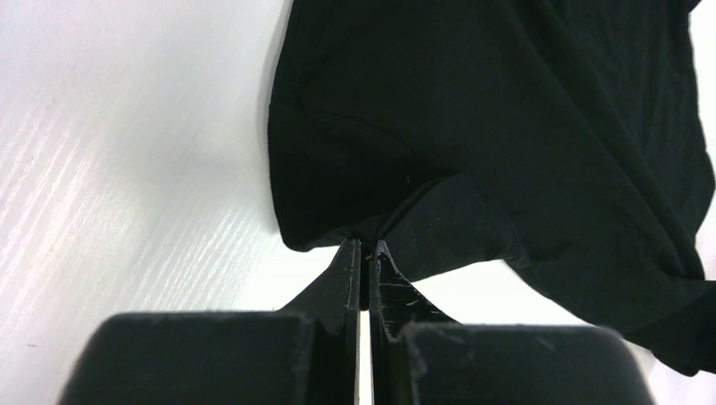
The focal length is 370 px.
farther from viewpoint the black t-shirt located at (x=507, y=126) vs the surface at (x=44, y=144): The black t-shirt located at (x=507, y=126)
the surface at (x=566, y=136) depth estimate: 30 cm
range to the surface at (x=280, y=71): 20 cm
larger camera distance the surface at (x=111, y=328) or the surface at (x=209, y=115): The surface at (x=209, y=115)
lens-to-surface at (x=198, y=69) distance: 18 cm
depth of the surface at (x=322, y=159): 22 cm
